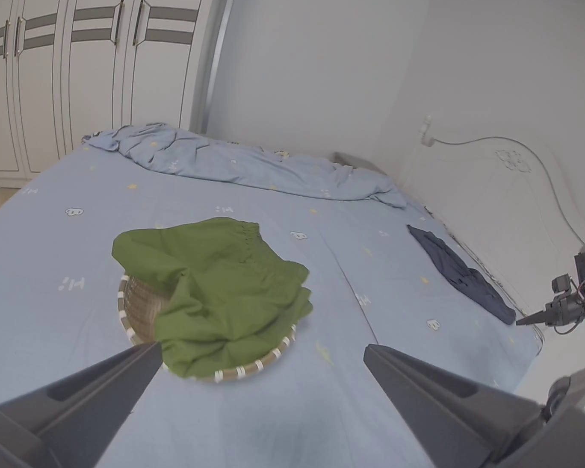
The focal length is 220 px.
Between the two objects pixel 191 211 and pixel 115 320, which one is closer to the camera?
pixel 115 320

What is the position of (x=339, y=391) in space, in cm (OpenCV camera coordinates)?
(8.5, 25.7, 31.4)

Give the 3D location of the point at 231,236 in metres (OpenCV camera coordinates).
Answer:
(-0.102, 0.004, 0.363)

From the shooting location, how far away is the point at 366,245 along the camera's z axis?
0.733 metres

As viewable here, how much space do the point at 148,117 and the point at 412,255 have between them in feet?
4.729

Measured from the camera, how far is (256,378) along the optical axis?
0.290 m

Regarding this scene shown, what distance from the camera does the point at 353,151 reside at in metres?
2.033

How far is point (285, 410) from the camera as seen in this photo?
26.6 cm

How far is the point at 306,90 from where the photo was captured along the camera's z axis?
1.579 m

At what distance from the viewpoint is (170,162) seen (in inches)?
27.38

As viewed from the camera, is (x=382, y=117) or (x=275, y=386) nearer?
(x=275, y=386)

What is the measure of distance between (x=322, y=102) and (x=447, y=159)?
104.0cm

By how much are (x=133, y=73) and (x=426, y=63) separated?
6.744 feet

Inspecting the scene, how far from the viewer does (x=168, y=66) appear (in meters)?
0.844

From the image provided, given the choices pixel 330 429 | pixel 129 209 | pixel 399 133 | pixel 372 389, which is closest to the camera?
pixel 330 429

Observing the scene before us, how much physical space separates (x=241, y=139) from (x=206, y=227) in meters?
1.579

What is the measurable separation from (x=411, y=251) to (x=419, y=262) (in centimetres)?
5.8

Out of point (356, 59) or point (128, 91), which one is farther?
point (356, 59)

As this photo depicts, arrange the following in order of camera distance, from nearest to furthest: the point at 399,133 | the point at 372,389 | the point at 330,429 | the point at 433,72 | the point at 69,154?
the point at 330,429, the point at 372,389, the point at 69,154, the point at 433,72, the point at 399,133

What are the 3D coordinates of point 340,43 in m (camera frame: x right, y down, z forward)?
(0.414, -1.467, 1.391)

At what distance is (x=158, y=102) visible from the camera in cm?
93.8

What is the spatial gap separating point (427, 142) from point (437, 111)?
0.245 meters

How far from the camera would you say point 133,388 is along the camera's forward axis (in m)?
0.059
